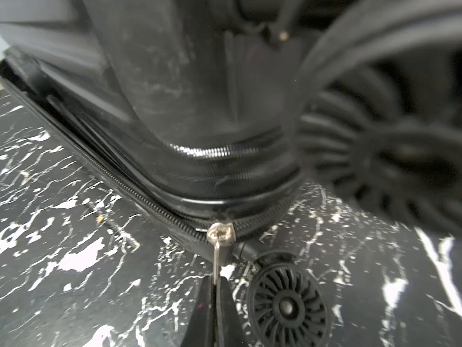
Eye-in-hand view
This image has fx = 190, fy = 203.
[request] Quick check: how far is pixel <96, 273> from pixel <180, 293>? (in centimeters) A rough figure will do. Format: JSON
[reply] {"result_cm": 8}
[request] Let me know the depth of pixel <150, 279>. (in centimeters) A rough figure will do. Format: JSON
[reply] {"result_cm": 17}
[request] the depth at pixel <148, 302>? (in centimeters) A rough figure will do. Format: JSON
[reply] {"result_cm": 16}
